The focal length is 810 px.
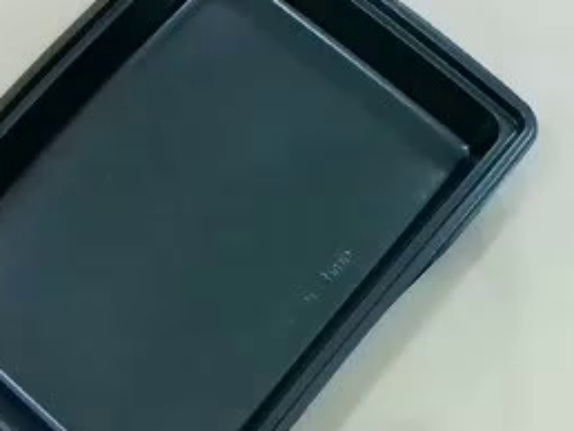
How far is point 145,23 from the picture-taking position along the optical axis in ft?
0.889

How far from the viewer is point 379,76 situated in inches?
10.98

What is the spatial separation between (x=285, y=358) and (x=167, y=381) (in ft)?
0.129

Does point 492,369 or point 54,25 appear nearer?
point 492,369

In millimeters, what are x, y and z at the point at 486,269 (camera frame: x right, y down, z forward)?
(68, 18, 265)

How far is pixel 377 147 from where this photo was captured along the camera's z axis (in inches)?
10.79

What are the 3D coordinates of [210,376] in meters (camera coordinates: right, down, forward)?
(-0.026, 0.052, 0.254)

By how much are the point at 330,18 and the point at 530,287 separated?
0.117 meters

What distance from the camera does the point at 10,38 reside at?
0.283 metres

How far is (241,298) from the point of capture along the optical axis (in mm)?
261

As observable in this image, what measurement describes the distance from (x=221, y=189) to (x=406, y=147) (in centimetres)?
6.5

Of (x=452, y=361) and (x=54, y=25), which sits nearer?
(x=452, y=361)

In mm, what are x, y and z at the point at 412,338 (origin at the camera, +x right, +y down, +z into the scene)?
(41, 41, 259)

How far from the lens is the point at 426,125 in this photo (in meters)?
0.276

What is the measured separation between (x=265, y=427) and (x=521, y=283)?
0.103m

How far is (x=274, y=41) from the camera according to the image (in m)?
0.283

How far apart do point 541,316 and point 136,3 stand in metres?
0.174

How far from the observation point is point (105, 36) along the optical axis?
0.841 ft

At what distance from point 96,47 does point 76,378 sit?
10.9cm

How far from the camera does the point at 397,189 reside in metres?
0.270
